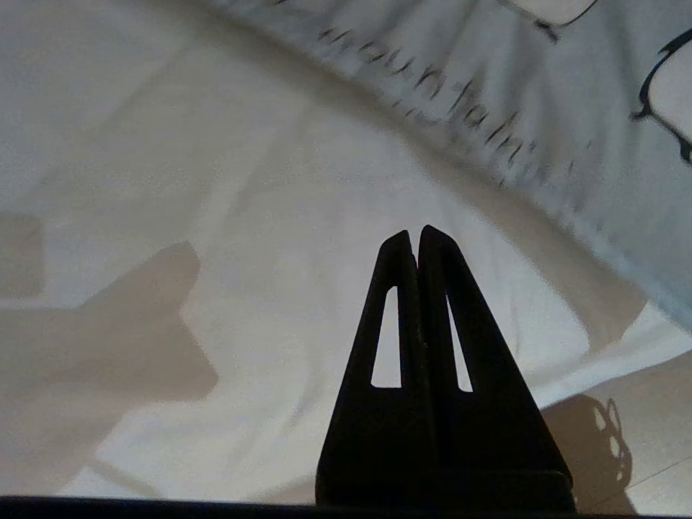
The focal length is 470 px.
When you look at this picture and think about how far things are from the camera, which would you say is nearer, pixel (x=424, y=120) or pixel (x=51, y=454)?
Answer:
pixel (x=51, y=454)
